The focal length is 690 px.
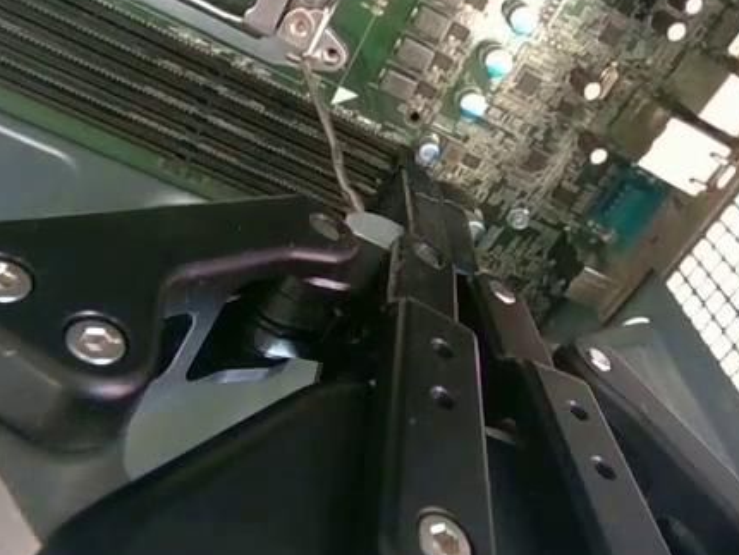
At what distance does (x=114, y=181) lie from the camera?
0.219 metres

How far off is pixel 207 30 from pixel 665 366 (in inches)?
6.43

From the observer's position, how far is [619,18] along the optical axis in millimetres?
199

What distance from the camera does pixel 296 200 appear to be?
0.112 metres

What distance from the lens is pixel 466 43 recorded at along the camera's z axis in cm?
20.3

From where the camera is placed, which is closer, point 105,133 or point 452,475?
point 452,475

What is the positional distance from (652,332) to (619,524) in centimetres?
14.0

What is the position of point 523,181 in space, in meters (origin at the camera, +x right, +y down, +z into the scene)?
(0.052, -0.032, 0.228)

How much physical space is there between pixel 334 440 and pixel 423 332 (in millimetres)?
21

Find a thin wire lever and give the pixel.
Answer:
(334, 136)

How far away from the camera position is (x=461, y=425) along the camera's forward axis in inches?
3.12

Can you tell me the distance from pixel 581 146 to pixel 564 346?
0.389 feet

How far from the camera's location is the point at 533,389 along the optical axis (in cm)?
9.5

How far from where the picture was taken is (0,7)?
0.194m

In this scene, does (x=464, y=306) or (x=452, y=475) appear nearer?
(x=452, y=475)

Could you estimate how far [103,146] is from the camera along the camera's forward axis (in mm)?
220

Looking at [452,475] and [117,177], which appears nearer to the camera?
[452,475]

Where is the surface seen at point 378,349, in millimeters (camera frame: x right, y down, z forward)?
(1, 10, 93)
